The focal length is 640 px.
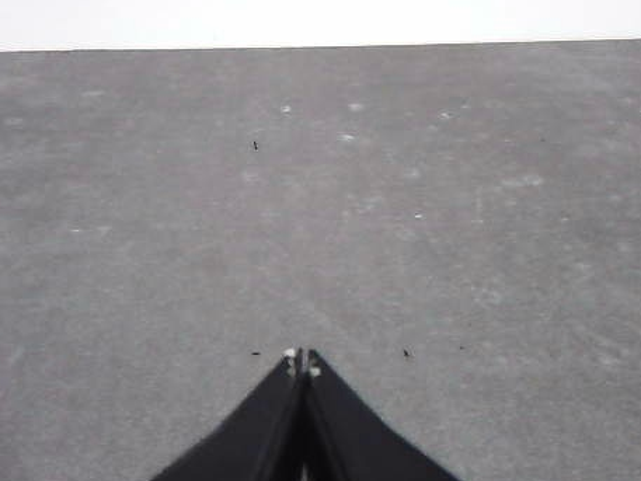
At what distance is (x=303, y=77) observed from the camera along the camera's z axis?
0.655 meters

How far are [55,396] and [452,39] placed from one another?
639 mm

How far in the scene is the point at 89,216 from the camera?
1.354ft

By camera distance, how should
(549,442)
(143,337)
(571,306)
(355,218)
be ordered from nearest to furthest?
(549,442) < (143,337) < (571,306) < (355,218)

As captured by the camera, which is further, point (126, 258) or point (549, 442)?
point (126, 258)

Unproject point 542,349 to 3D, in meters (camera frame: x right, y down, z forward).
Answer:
(0.108, 0.053, 0.314)

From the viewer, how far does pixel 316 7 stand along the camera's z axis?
0.728m

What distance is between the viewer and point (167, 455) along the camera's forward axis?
0.841 feet

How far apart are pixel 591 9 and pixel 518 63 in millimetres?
150

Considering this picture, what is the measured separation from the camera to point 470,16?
0.757m

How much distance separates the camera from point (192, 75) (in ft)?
2.165

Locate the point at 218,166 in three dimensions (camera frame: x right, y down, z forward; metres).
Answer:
(-0.077, -0.056, 0.479)

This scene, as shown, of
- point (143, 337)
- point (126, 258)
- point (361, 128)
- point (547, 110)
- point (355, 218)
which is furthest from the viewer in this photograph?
point (547, 110)

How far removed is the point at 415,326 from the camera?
32.8 centimetres

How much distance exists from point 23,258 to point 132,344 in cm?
10.9

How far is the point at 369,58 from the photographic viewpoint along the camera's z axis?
715 millimetres

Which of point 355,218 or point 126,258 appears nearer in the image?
point 126,258

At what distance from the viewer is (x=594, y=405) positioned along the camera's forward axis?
284 mm

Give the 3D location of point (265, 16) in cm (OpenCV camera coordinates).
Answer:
(-6.2, -25.6, 72.7)

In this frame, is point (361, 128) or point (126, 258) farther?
point (361, 128)

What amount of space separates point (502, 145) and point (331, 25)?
310 mm

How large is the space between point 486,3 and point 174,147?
0.442 m

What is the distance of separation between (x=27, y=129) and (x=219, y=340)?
0.325 metres
